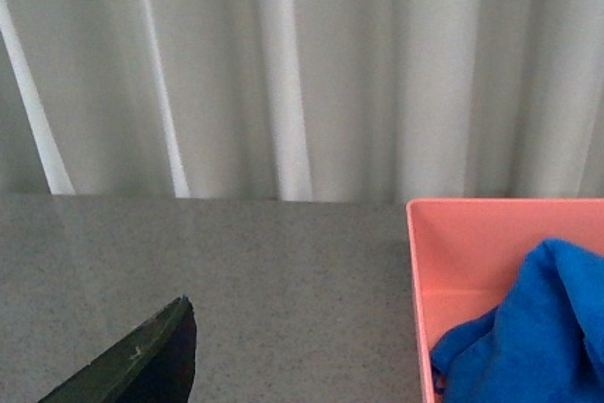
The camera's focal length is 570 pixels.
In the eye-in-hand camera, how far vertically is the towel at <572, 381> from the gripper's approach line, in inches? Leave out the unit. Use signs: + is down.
10.1

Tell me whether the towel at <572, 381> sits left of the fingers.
No

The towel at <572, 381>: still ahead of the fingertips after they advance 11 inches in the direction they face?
No

